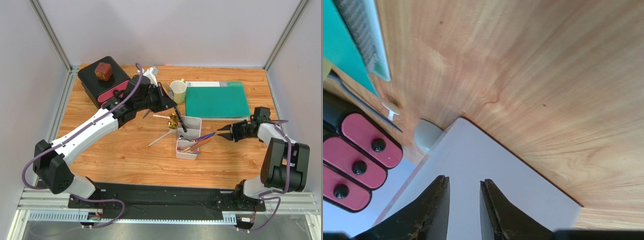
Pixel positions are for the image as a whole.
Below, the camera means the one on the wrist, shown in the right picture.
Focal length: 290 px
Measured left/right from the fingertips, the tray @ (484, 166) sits 0.7 inches right.
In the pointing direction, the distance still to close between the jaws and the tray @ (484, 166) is 2.4 inches.
